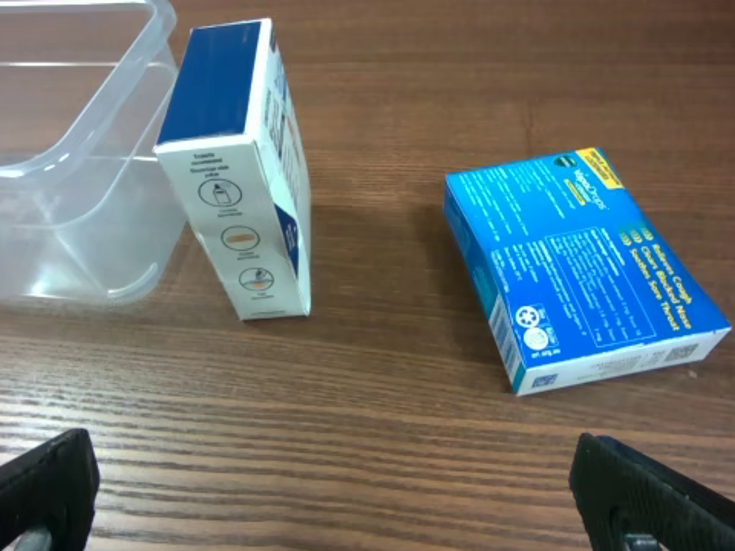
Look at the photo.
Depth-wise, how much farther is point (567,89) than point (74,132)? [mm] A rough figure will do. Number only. 159
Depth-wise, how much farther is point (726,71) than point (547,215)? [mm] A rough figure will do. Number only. 110
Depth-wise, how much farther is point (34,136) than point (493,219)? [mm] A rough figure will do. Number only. 90
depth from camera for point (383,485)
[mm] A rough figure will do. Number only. 194
